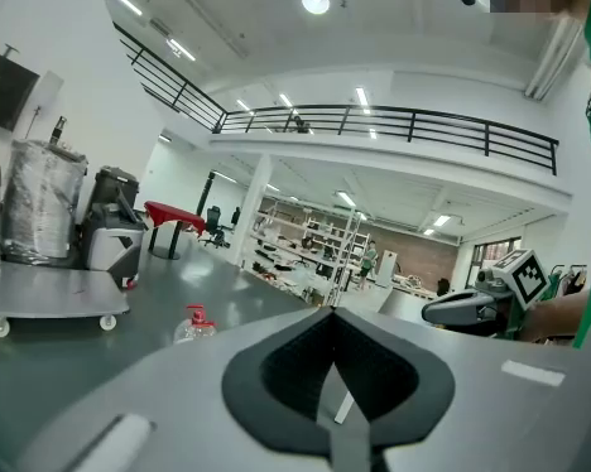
How much farther into the scene does point (248, 147) lie than the jug seen at (192, 326)? In m, please.
3.14 m.

What's the depth of point (313, 81) in this frame? In m, please.
The depth is 5.26 m.

Find which of point (283, 94) and point (375, 177) lies farther from the camera.
Point (283, 94), by depth.

